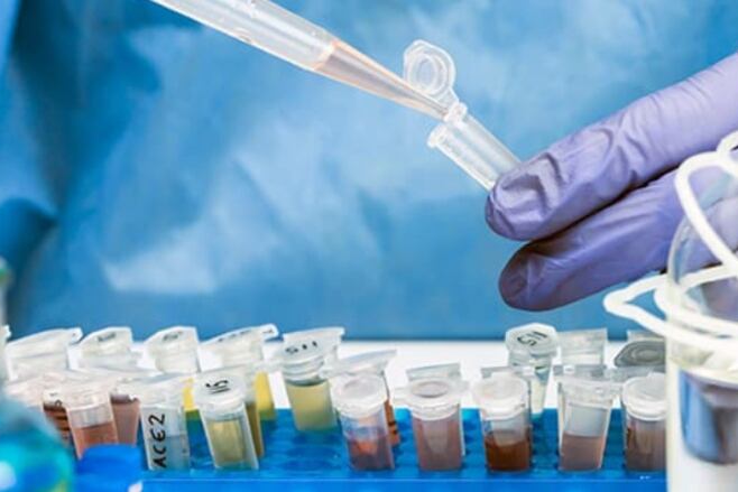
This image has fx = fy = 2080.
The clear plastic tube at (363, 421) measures 12 mm across.
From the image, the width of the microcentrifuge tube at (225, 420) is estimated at 13 mm.
